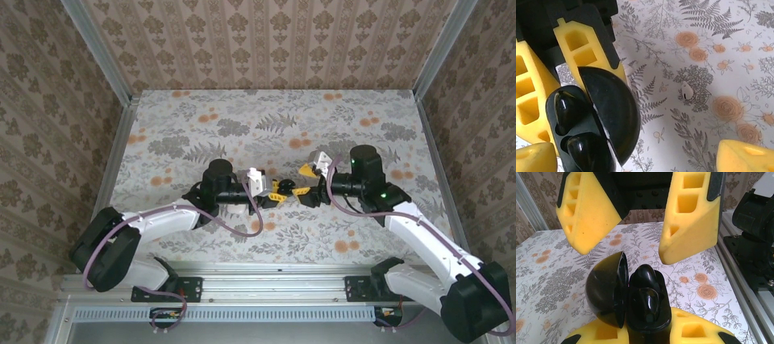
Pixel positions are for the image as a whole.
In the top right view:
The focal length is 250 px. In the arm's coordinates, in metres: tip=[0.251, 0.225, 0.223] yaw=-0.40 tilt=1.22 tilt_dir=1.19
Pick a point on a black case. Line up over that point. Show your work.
Black case: pixel (566, 160)
Spot straight below the gripper: (637, 153)
Offset right in the picture ≈ -0.029 m
Offset up in the picture ≈ 0.003 m
Picture right, in the arm's axes = (cos(yaw), sin(yaw)) = (cos(-0.40), sin(-0.40)) = (0.921, -0.389)
Picture up, in the arm's axes = (-sin(yaw), cos(yaw)) = (0.389, 0.921)
Move = offset right × picture right + offset up × picture up = -0.029 × (0.921, -0.389) + 0.003 × (0.389, 0.921) = (-0.026, 0.014) m
New position = tip + move = (0.251, 0.225) + (-0.026, 0.014) = (0.225, 0.239) m
Length of the move = √((-0.026)² + 0.014²) = 0.030 m
Lined up before the move (within 0.02 m)? 0.030 ≥ 0.02, so no
